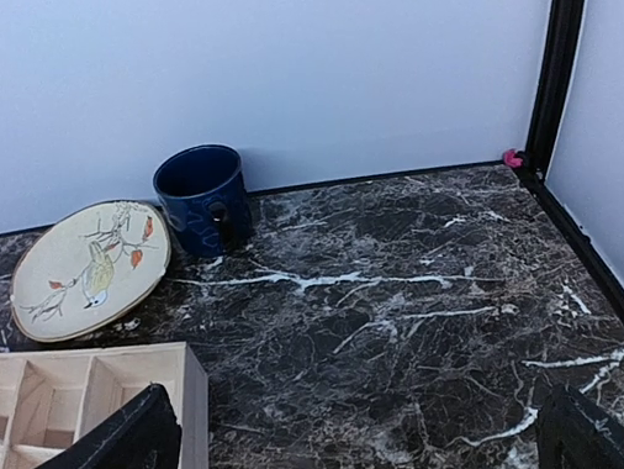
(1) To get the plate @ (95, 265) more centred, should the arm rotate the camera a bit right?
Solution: no
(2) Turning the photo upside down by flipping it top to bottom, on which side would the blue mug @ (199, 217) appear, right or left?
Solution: left
